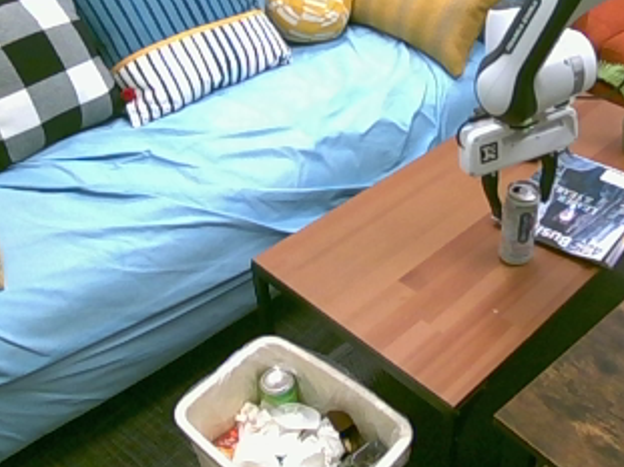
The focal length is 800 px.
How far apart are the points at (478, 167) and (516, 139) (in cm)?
7.4
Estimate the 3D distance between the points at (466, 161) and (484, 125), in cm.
6.0
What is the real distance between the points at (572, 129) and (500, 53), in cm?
29.0
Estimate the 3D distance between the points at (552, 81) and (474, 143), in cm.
18.5
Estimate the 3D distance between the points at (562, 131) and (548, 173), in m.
0.07
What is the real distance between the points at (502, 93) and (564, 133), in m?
0.26
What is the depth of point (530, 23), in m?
0.96
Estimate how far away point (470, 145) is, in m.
1.18
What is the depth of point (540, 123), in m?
1.22
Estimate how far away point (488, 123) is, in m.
1.20
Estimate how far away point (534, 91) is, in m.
1.02
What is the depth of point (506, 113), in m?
1.03
